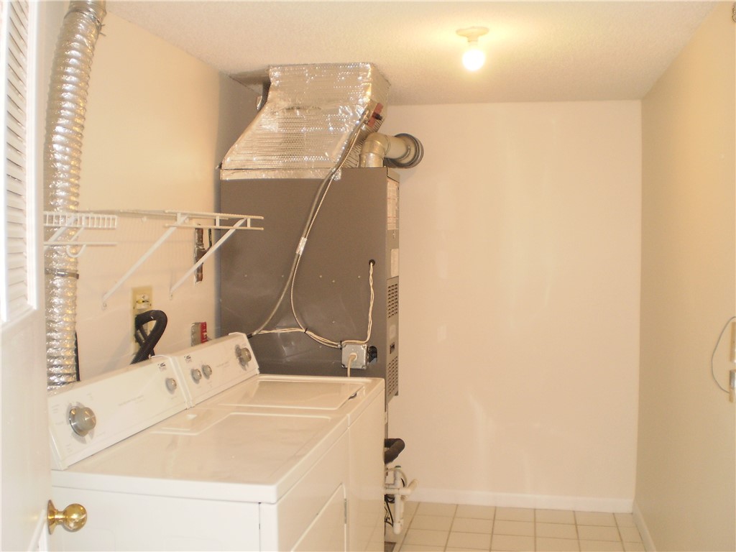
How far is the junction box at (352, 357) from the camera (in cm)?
320.0
